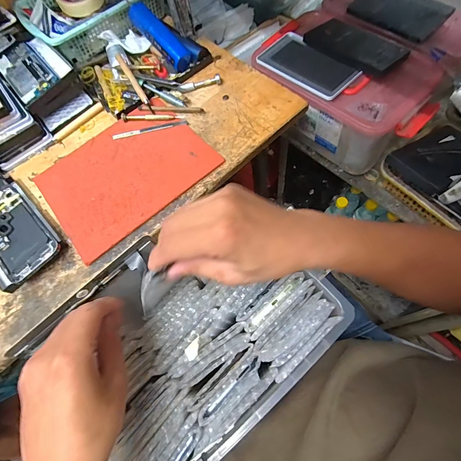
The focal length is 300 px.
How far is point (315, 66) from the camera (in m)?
0.556
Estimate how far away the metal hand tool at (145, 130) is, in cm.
50.4
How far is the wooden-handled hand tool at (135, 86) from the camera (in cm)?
51.7
